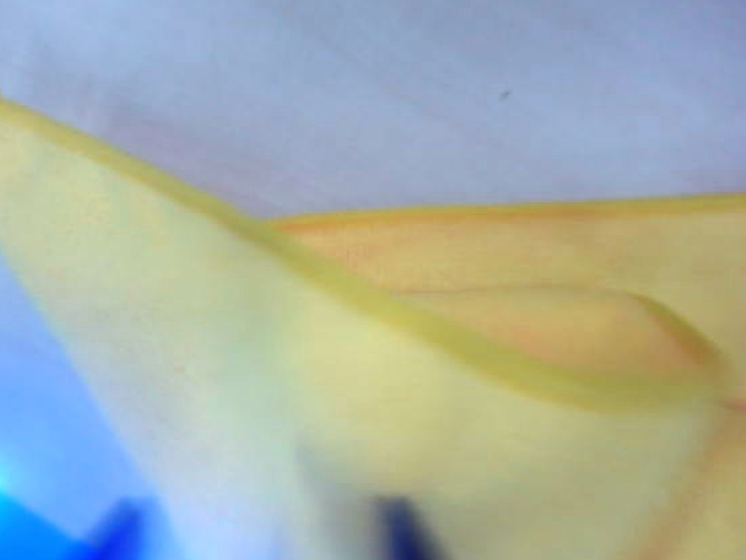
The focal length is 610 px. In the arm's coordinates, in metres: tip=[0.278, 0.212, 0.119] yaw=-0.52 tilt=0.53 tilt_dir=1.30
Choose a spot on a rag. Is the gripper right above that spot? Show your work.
Rag: at (328, 389)
Going straight down, the gripper lands at: (335, 381)
Error right in the picture ≈ -0.002 m
Error up in the picture ≈ -0.002 m
Picture right, in the arm's axes = (cos(yaw), sin(yaw)) = (cos(-0.52), sin(-0.52)) = (0.868, -0.497)
Picture up, in the arm's axes = (-sin(yaw), cos(yaw)) = (0.497, 0.868)
Move = error right × picture right + error up × picture up = -0.002 × (0.868, -0.497) + (-0.002) × (0.497, 0.868) = (-0.003, -0.001) m
Target = tip + move = (0.278, 0.212) + (-0.003, -0.001) = (0.275, 0.211) m
Distance to move = √((-0.003)² + (-0.001)²) = 0.003 m
Lined up (within 0.02 m)? 0.003 < 0.02, so yes
